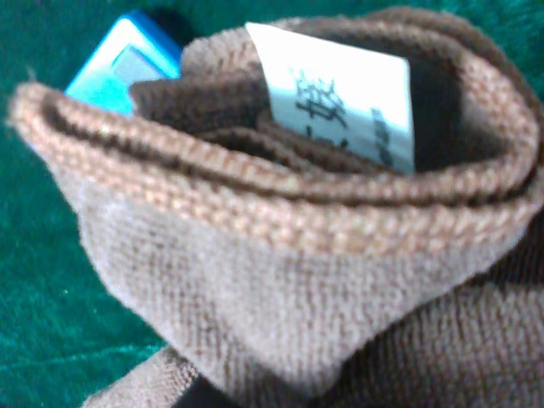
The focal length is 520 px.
Can you tell how far pixel column 27, row 222 is from the camera in cm? 38.5
i need the depth for pixel column 14, row 189
Answer in cm. 37.4
distance camera pixel column 47, row 382
Answer in cm. 46.3
